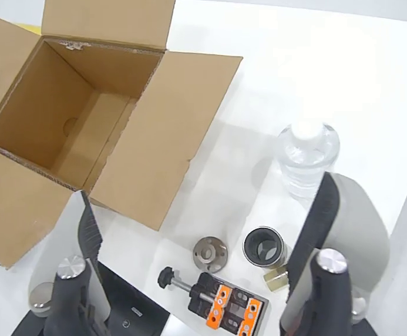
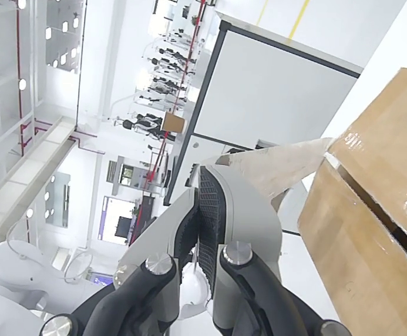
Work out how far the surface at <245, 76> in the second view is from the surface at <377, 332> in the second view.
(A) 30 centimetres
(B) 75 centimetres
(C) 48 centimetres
B
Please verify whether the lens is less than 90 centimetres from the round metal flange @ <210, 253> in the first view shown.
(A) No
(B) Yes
B
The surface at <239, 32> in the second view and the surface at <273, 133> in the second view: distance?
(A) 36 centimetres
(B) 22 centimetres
A
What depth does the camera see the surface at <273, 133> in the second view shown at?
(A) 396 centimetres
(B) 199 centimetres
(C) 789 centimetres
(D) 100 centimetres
D
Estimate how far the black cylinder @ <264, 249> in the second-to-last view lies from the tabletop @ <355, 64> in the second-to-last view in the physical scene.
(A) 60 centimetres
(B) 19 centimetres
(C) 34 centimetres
C
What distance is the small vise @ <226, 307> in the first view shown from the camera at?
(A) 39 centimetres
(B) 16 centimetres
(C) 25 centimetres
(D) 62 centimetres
A
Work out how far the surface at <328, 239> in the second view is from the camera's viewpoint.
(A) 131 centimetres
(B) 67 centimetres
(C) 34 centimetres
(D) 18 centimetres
C
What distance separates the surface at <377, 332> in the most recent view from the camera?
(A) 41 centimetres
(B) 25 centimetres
B
